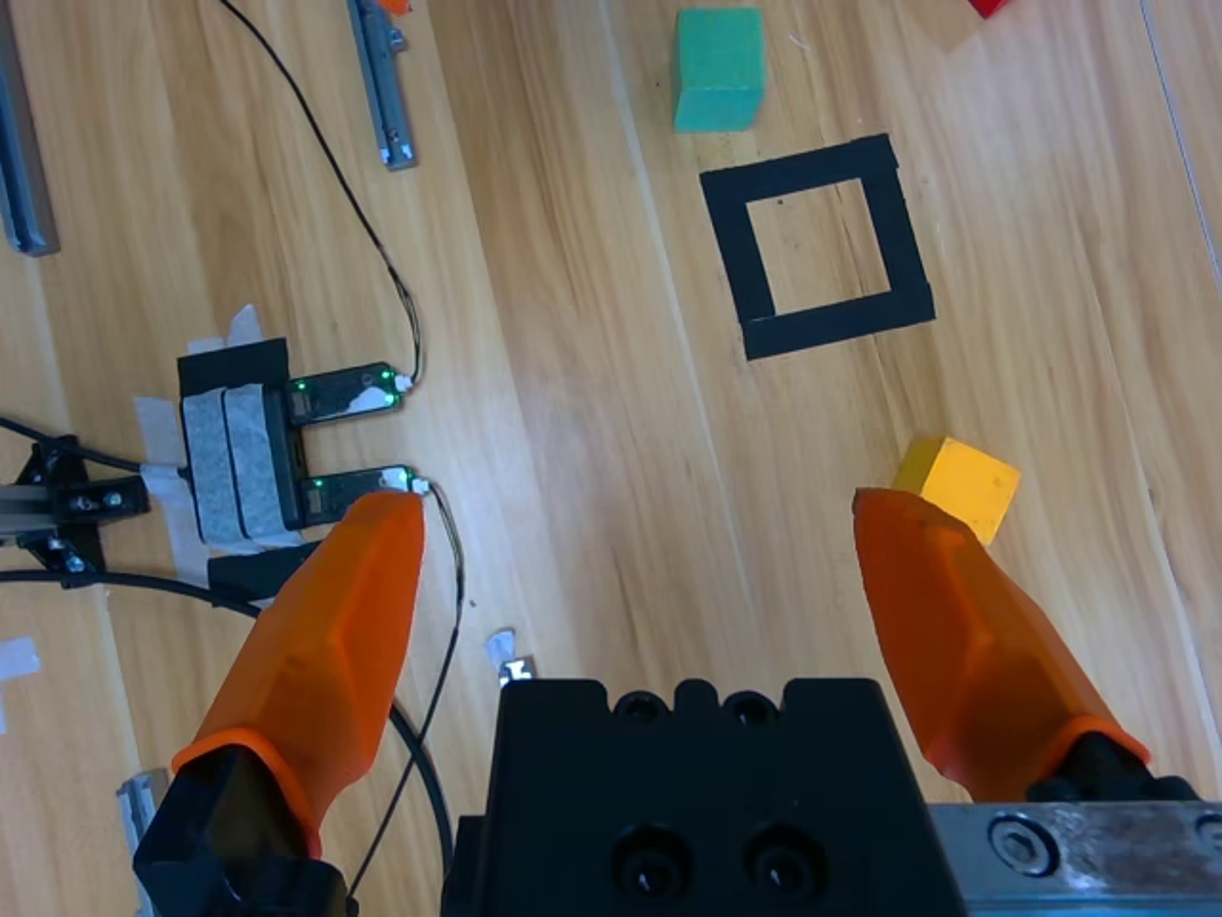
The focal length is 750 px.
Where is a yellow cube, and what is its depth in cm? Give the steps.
Location: (965, 482)
Edge pixels: (906, 459), (1006, 509)
Size in pixels = √((1006 - 906)² + (509 - 459)²) = 112 px
Actual size ≈ 5.1 cm
Distance = focal length × actual size / size in pixels = 750 × 5.1 / 112 = 34.2 cm
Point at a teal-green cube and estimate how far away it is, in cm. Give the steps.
Location: (718, 67)
Edge pixels: (673, 69), (766, 69)
Size in pixels = 766 - 673 = 93 px
Actual size ≈ 4.4 cm
Distance = focal length × actual size / size in pixels = 750 × 4.4 / 93 = 35.5 cm
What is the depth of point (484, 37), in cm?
39.1
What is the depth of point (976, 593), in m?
0.11
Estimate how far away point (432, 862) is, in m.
0.37
